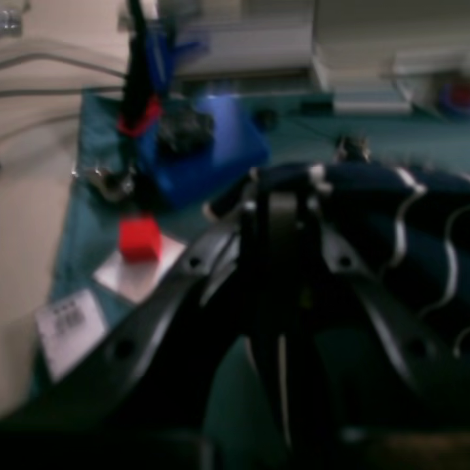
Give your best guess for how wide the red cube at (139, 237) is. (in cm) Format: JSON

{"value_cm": 3.7}

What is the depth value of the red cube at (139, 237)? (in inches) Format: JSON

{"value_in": 13.2}

